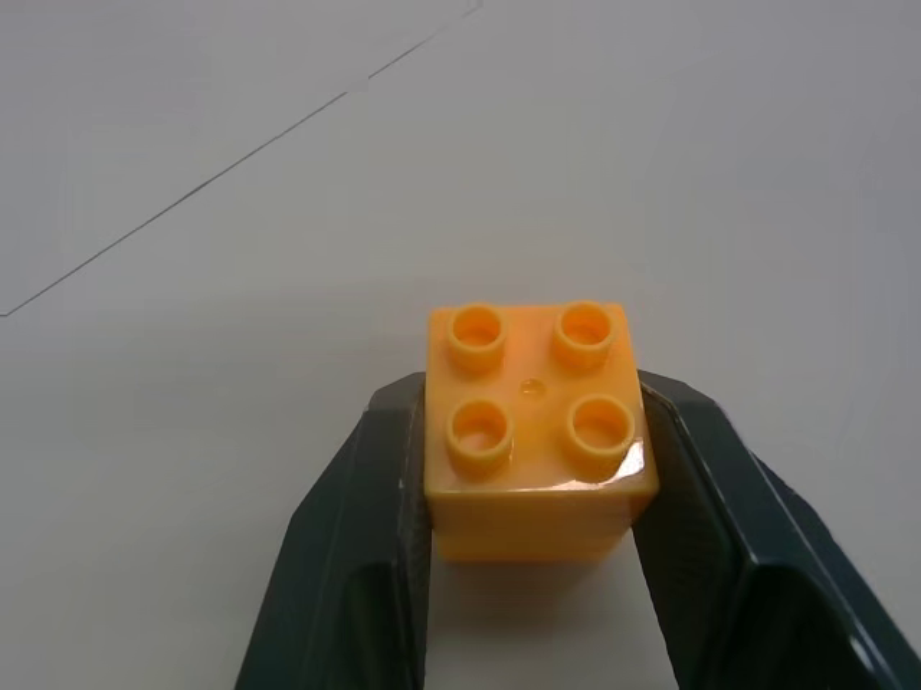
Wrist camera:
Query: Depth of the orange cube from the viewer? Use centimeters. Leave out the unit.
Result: 7.8
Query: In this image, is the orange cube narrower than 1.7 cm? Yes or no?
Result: No
